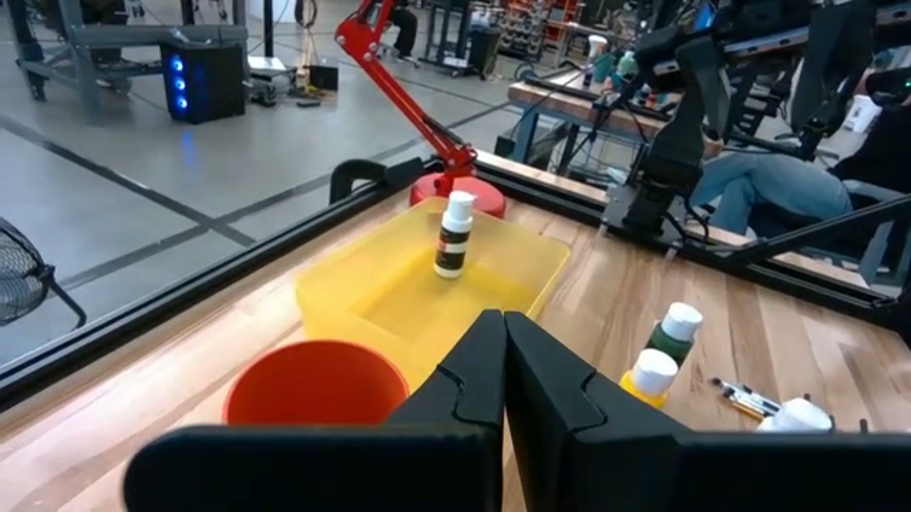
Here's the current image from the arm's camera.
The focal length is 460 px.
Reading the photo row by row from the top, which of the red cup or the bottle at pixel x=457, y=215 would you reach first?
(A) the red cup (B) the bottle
B
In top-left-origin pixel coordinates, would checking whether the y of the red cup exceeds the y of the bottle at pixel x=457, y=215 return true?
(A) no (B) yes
B
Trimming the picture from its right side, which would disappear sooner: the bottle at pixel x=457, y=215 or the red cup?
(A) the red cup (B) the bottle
B
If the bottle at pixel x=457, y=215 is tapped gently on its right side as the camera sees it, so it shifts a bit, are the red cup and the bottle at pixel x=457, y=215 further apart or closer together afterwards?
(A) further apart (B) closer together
B
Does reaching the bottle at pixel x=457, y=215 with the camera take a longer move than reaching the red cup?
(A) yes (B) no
A
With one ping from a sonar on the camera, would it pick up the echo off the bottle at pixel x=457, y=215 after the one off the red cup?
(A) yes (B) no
A
